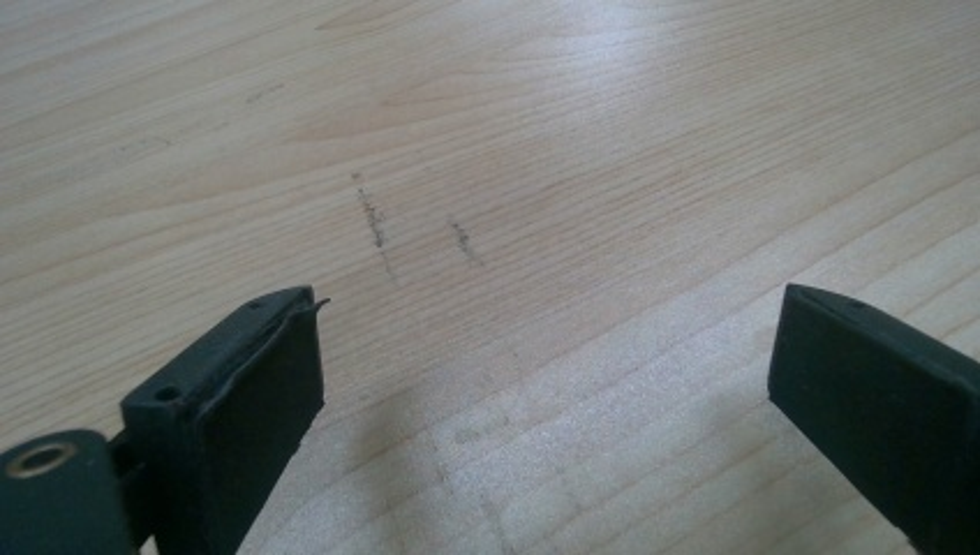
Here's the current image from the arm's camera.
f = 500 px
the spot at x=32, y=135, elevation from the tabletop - 0 millimeters
